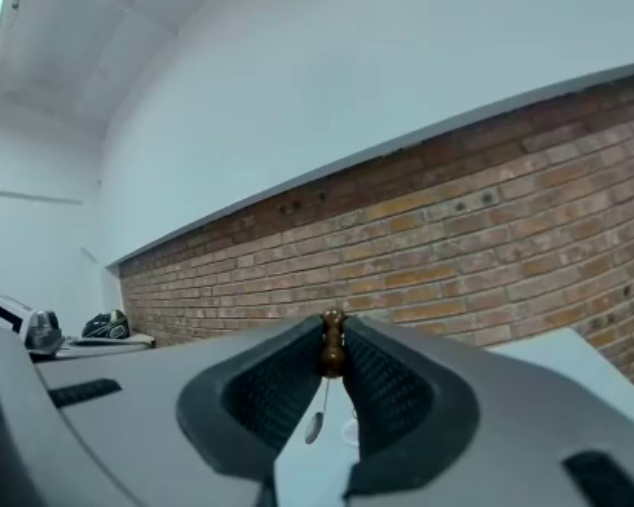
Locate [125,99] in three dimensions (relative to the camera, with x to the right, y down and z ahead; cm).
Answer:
(-205.6, -149.1, 171.5)

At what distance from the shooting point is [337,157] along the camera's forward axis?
2.104 feet

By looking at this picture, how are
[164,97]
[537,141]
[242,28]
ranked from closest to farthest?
1. [537,141]
2. [242,28]
3. [164,97]

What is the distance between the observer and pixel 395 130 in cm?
54.6

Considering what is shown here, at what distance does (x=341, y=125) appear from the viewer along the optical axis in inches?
24.47

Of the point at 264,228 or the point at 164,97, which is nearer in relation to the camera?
the point at 264,228

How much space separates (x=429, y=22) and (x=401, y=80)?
235mm

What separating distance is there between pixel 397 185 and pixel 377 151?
5.29 inches

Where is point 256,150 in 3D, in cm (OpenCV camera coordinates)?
(-23.0, -37.8, 79.7)

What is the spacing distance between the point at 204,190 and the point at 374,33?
92.8 centimetres

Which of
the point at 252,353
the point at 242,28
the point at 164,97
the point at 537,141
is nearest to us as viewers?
the point at 252,353

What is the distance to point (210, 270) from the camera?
47.45 inches

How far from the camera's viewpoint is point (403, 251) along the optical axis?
2.323ft

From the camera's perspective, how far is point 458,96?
448 millimetres

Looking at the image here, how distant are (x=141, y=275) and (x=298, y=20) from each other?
6.943 ft

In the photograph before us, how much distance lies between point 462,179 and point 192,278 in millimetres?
1416

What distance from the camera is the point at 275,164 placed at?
0.76 m

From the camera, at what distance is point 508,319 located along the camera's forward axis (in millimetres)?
566

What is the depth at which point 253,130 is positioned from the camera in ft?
2.62

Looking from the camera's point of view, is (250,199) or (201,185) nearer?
(250,199)

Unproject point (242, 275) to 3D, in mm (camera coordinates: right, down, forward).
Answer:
(-343, 106, 1078)

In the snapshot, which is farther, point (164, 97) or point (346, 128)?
point (164, 97)

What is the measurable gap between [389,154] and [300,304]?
0.65 m
